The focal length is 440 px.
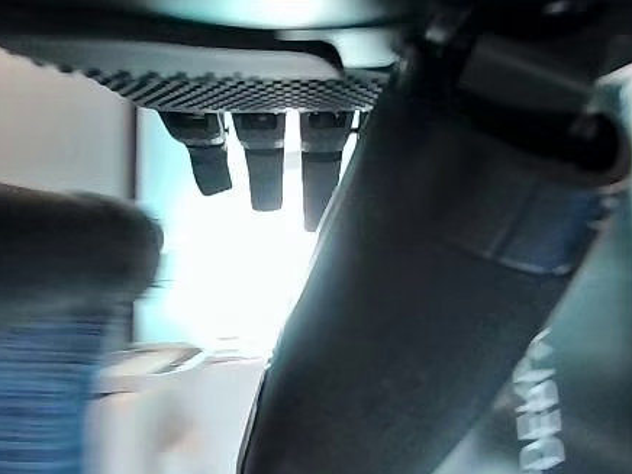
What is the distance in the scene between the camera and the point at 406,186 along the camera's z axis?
0.183ft

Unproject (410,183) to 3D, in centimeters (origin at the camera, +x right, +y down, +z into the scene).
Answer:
(1.2, -0.7, 5.5)

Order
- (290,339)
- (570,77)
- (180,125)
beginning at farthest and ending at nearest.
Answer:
(180,125) > (290,339) > (570,77)

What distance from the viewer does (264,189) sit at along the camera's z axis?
15.0 centimetres

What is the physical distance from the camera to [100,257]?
0.257 ft

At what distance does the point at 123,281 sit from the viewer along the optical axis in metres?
0.080

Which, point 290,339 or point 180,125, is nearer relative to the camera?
point 290,339

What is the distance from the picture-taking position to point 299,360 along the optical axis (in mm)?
71

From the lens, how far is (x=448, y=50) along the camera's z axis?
2.09 inches

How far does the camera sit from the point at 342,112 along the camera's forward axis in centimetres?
10.9

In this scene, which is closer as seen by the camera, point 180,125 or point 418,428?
point 418,428

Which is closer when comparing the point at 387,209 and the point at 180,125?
the point at 387,209

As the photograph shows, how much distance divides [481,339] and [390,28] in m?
0.042

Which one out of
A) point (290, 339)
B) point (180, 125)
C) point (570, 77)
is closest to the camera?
point (570, 77)

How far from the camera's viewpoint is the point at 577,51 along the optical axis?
0.169 feet

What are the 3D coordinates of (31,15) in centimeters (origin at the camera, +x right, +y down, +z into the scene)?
(-3.5, -2.7, 5.5)

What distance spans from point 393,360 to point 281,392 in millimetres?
22

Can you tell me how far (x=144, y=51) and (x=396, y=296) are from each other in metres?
0.047

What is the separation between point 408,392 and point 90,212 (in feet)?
0.208

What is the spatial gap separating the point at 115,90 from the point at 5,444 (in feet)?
0.453

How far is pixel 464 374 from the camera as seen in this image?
0.063 metres

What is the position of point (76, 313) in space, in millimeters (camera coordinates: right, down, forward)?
(-42, 14, 76)

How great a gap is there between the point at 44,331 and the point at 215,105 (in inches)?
4.44
